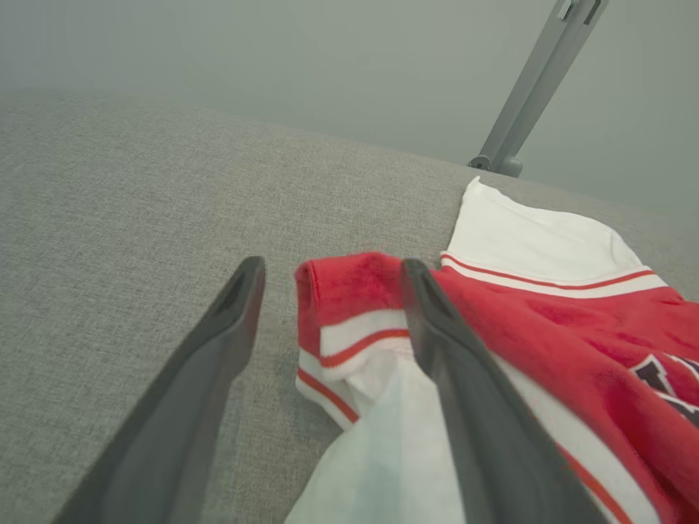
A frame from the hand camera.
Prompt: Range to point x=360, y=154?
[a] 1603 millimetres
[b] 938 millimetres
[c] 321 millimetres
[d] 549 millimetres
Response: c

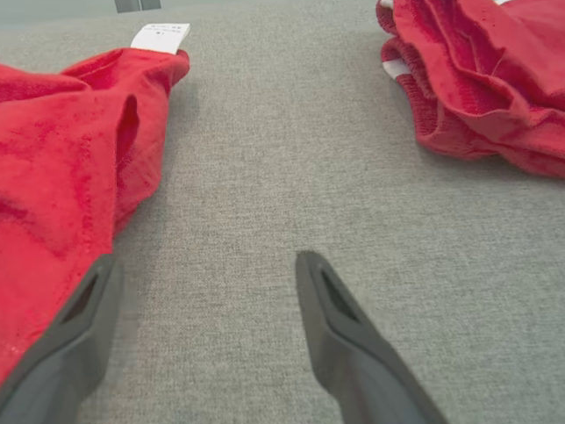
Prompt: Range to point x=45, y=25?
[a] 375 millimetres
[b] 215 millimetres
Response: a

